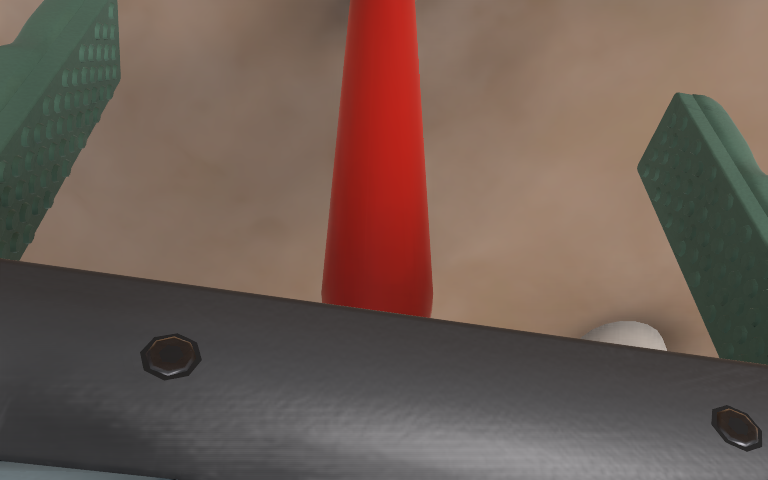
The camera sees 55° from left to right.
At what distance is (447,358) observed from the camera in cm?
6.6

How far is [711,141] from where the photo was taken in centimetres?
13.6

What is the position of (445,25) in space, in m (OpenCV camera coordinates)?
(0.017, -0.060, 0.204)

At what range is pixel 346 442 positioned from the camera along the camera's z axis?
0.188ft

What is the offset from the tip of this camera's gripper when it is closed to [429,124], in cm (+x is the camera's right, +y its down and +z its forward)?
(1.1, -0.4, 7.6)

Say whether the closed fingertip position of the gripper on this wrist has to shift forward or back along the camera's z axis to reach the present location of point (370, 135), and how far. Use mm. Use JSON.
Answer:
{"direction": "back", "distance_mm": 28}

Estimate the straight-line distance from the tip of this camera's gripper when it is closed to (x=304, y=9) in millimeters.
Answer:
65

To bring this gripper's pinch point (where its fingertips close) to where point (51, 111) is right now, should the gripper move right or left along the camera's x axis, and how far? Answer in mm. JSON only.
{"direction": "left", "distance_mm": 53}

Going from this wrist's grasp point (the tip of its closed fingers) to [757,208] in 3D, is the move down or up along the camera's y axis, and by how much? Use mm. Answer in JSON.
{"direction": "down", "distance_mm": 26}

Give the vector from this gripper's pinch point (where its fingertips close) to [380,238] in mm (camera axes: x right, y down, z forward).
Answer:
(-4, 31, -47)

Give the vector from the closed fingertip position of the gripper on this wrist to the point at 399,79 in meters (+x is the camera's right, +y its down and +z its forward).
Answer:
(0.000, 0.002, -0.012)

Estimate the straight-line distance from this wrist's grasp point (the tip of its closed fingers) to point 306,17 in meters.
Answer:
0.066

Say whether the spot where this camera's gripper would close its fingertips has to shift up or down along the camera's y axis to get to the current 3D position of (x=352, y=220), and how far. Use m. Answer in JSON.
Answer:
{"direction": "down", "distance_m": 0.029}

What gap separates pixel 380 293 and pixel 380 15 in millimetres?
82

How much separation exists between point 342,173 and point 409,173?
11 millimetres

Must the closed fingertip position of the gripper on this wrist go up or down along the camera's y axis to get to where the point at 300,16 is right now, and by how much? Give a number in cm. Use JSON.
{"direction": "up", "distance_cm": 3.0}

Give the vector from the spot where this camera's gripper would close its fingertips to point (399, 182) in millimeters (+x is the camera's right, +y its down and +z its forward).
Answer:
(-1, 23, -37)

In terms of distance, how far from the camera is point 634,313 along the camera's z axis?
0.280 m

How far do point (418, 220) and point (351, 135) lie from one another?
24 mm

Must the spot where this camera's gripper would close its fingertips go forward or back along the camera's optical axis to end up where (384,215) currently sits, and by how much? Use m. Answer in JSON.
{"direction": "back", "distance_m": 0.044}
